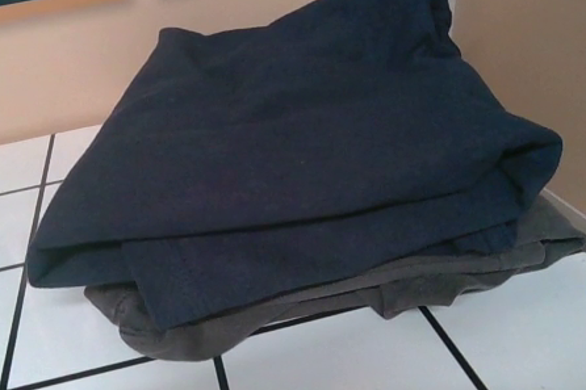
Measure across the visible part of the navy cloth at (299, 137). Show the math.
Actual span ≈ 21.5 cm
Edge pixels: (55, 195), (492, 93)
Apparent span = √((492 − 55)² + (195 − 93)²) = 449 px
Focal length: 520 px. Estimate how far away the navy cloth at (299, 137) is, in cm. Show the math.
Distance = focal length × actual span / apparent span = 520 × 21.5 / 449 = 24.9 cm
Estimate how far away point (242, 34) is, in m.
0.37
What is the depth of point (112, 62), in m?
0.46
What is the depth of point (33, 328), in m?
0.27
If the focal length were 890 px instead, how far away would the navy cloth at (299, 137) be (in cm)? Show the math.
Distance = focal length × actual span / apparent span = 890 × 21.5 / 449 = 42.6 cm
